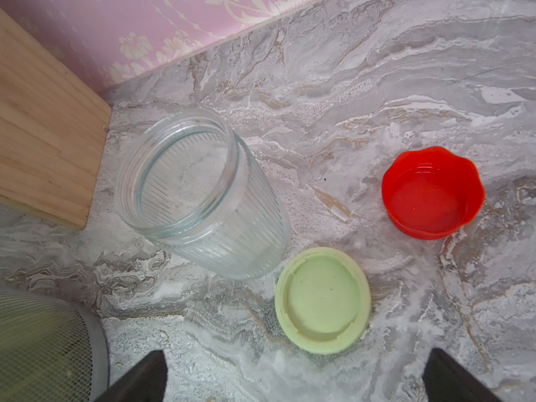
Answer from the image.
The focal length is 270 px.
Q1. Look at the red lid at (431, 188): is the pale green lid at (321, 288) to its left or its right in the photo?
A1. left

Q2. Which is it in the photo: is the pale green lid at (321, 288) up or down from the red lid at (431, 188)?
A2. down

